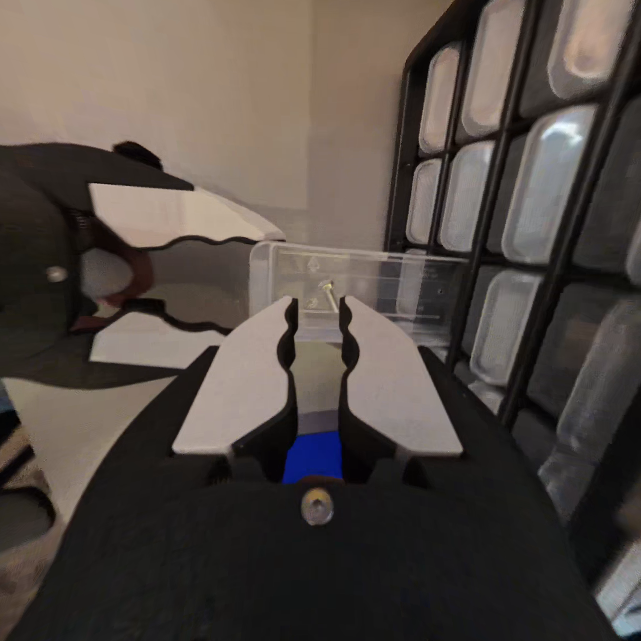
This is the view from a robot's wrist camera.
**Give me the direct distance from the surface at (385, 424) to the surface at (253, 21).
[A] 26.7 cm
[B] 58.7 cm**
[A] 26.7 cm

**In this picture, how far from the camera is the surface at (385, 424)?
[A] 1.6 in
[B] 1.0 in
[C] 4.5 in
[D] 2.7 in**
[D] 2.7 in

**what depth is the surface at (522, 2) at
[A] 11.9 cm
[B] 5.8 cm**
[A] 11.9 cm

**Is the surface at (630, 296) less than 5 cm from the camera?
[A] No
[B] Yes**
[A] No

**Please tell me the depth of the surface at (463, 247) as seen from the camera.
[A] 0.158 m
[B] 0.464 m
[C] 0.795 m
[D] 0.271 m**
[A] 0.158 m

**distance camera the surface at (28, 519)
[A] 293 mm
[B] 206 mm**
[A] 293 mm

